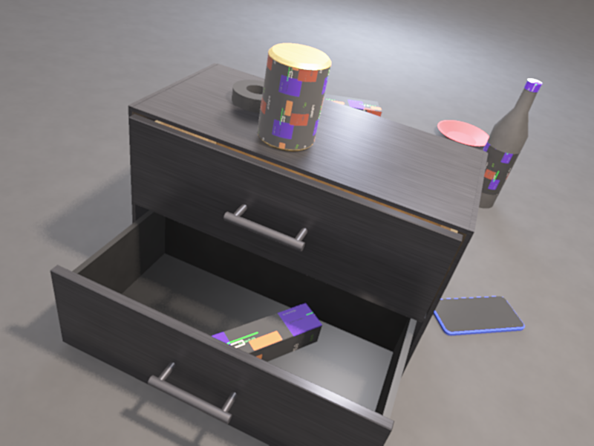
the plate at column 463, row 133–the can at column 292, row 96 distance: 108 centimetres
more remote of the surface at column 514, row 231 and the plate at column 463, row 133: The plate at column 463, row 133
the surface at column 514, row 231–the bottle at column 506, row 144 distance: 20 centimetres
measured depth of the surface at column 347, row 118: 71 centimetres
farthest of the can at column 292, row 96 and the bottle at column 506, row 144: The bottle
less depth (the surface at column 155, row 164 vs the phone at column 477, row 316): The surface at column 155, row 164
